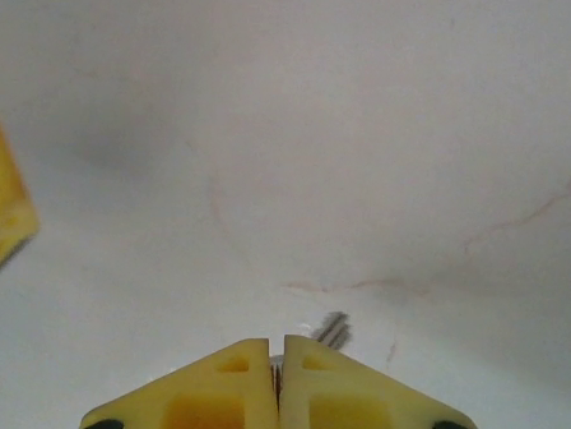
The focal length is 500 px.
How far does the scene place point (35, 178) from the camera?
0.732 feet

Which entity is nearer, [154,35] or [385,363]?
[385,363]

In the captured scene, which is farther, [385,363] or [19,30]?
[19,30]

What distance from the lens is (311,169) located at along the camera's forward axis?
0.15 meters

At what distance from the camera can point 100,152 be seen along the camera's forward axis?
0.657ft

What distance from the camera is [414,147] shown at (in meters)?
0.14

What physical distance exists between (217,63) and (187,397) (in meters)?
0.13

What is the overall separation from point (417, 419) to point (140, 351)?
0.14 m

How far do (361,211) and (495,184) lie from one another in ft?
0.12

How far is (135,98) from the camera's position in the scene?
7.49 inches

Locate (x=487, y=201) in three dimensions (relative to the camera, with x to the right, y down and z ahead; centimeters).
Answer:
(5.1, -0.3, 12.7)

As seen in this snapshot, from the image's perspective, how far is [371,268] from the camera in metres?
0.14

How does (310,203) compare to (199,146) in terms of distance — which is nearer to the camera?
(310,203)

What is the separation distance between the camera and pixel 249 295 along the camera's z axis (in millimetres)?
163

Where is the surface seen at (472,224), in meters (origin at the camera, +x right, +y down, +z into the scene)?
(0.047, 0.002, 0.129)

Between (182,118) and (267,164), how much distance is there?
0.04 meters

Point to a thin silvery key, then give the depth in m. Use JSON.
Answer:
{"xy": [333, 330], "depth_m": 0.148}

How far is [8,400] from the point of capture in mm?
231
